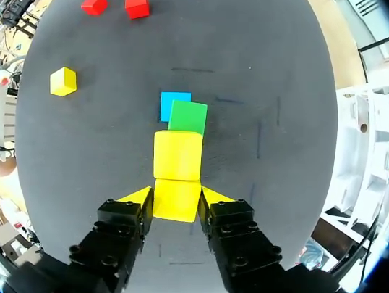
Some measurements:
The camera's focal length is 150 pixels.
- larger camera distance the yellow cube at x=177, y=204 or point x=307, y=120: point x=307, y=120
- larger camera distance point x=220, y=16 or point x=294, y=165: point x=294, y=165
- point x=111, y=177 camera range (m): 0.179
